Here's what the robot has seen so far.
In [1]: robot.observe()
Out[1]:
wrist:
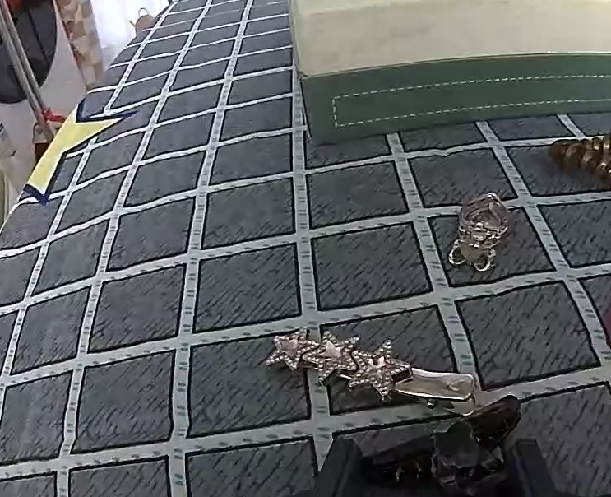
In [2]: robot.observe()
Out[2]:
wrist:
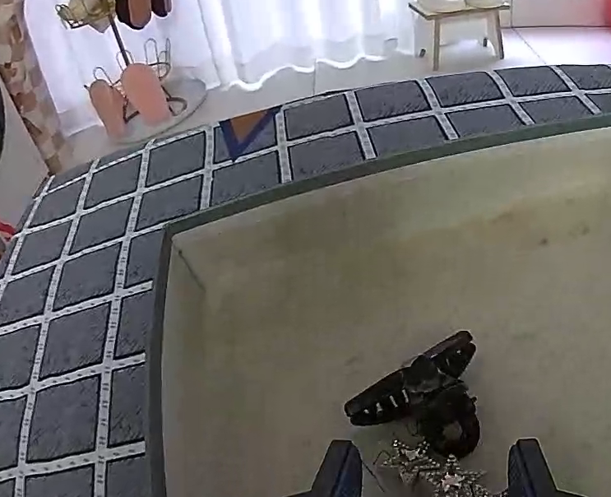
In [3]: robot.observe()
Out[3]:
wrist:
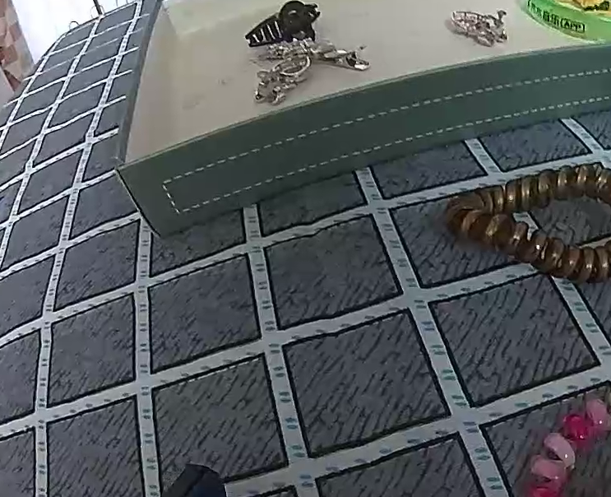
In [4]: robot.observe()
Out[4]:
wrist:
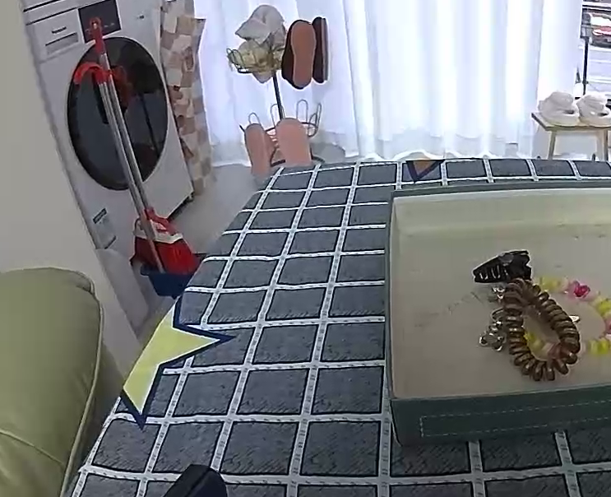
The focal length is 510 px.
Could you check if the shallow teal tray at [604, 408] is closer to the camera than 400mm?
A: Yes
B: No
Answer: A: Yes
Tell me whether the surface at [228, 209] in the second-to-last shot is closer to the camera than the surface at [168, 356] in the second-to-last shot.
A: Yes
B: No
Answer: B: No
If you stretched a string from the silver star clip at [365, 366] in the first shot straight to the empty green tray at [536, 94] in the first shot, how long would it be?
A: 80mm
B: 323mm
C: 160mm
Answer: C: 160mm
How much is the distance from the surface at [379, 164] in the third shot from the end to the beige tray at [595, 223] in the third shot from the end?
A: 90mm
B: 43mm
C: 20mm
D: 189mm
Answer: A: 90mm
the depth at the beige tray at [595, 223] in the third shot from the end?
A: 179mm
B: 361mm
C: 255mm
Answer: A: 179mm
